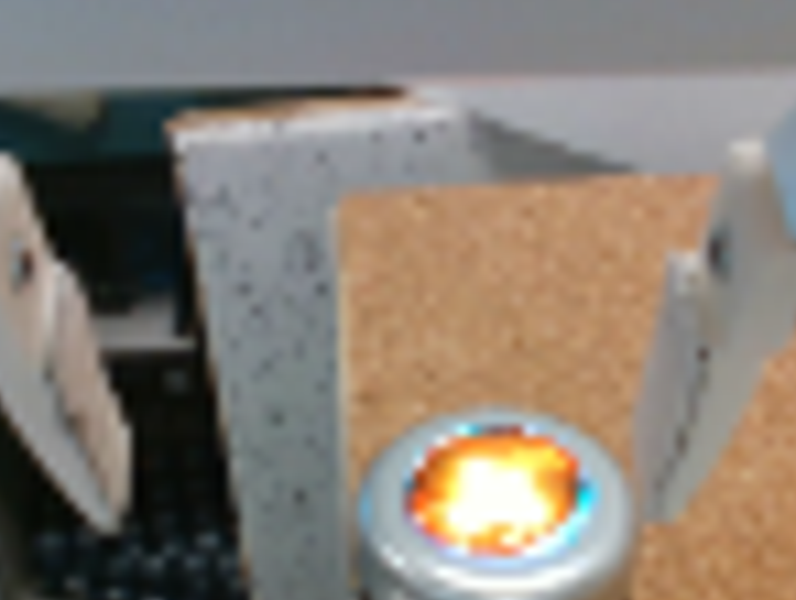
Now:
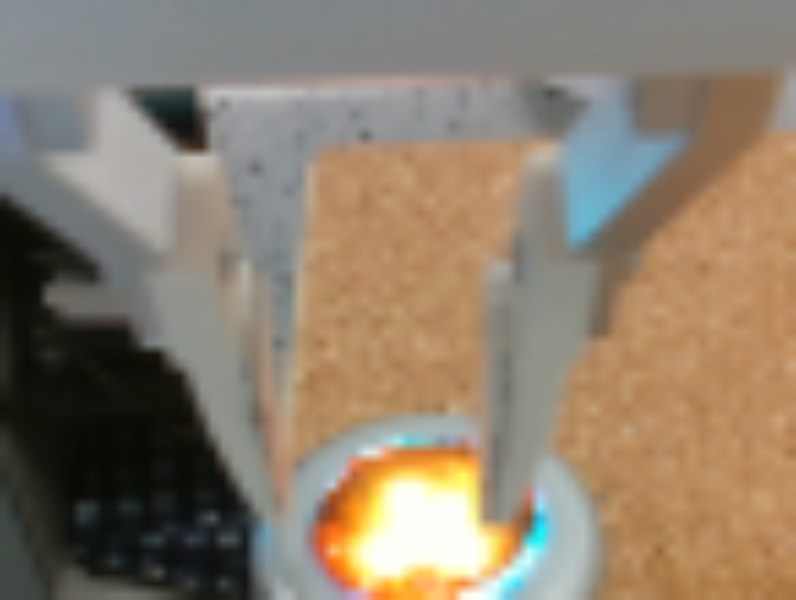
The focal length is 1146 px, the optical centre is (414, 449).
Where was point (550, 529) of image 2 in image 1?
[594, 493]
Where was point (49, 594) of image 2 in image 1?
out of view
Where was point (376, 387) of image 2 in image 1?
[421, 394]
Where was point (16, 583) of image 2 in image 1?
out of view
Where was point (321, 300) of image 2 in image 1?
[362, 324]
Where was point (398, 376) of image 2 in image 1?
[436, 384]
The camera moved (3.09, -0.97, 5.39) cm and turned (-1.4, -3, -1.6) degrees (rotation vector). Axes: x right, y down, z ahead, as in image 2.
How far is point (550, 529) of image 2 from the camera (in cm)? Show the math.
Same point in image 1: (594, 493)
Lens distortion: small
With the camera's turn undone = (594, 493) rotated by (1.4, 3, 1.6) degrees = (655, 471)
Parallax in x = 655 - 550 = 105 px
Pixels from centre = 655 - 414 = 241 px
Depth = (focal length * move right - pixels from centre * move ahead) / parallax = (1146 * 3.09 - 241 * 5.39) / 105 = (3541.14 - 1298.99) / 105 = 2242.15 / 105 = 21.4 cm
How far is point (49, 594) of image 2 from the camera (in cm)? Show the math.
Same point in image 1: out of view, so can't triangulate
Estimated depth ~ 175.1 cm
